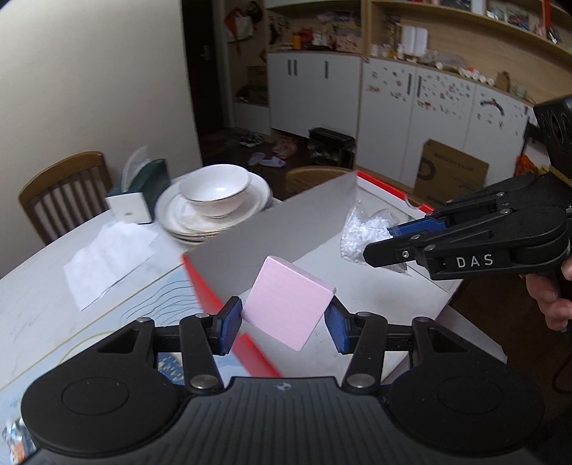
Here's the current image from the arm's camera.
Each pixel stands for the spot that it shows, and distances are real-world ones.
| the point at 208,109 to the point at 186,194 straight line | 9.2 feet. |
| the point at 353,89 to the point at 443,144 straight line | 2.5 feet. |
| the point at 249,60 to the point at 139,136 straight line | 6.2 feet. |
